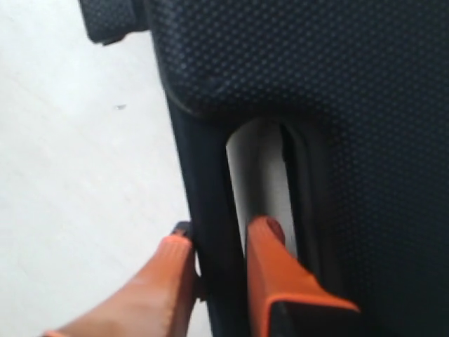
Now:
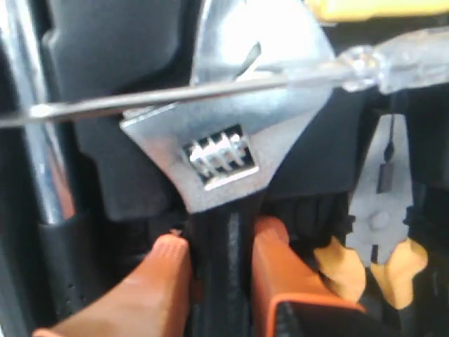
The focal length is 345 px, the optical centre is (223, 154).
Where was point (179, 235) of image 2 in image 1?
on the gripper
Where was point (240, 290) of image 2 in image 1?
moved
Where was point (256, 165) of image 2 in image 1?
out of view
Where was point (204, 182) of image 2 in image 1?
out of view
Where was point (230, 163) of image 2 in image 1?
out of view
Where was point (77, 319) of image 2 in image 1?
on the gripper
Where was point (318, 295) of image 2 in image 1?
on the gripper
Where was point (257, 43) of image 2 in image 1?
out of view
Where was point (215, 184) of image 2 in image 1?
out of view
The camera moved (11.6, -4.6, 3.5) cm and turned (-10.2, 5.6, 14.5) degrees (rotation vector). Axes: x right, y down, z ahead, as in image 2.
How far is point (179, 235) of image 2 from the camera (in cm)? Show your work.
In image 1: it moves with the camera, so can't triangulate
Estimated depth ≈ 10.4 cm
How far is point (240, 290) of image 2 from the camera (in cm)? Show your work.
In image 1: it moved, so can't triangulate
Estimated depth ≈ 10.6 cm
